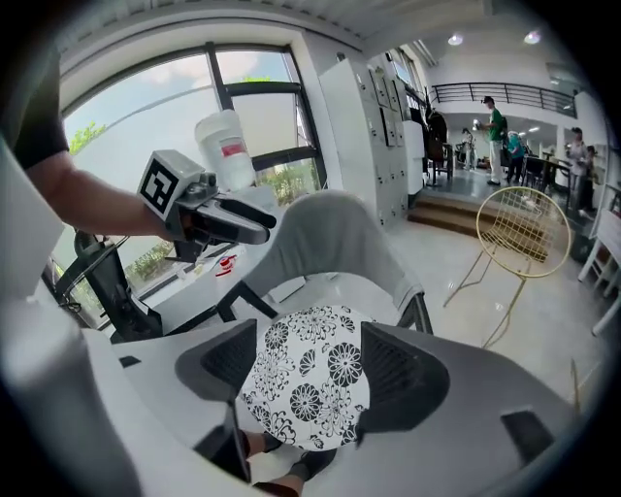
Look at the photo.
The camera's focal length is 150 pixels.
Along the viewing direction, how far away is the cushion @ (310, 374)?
0.278 m.
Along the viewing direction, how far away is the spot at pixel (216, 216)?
0.166 m.
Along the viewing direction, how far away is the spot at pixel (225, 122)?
0.580 m.
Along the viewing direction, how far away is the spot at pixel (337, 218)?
0.408 m.
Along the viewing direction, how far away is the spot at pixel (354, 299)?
1.002 m.
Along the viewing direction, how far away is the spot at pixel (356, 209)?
0.359 m.
